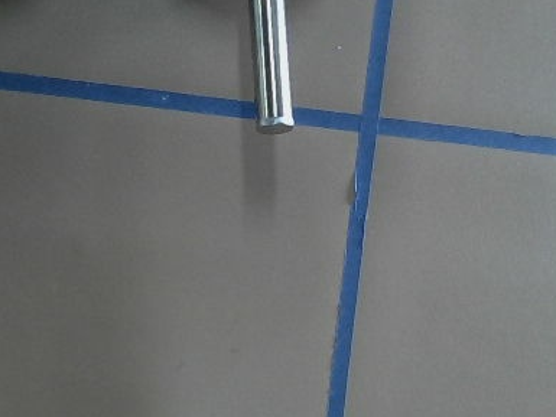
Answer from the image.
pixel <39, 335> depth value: 0.369 meters
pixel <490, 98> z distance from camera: 0.398 meters
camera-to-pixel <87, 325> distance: 0.371 meters
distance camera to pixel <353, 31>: 0.393 meters
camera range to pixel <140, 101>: 0.380 meters
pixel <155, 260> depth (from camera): 0.377 meters
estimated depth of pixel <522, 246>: 0.396 meters
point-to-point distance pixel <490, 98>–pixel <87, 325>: 0.266 meters
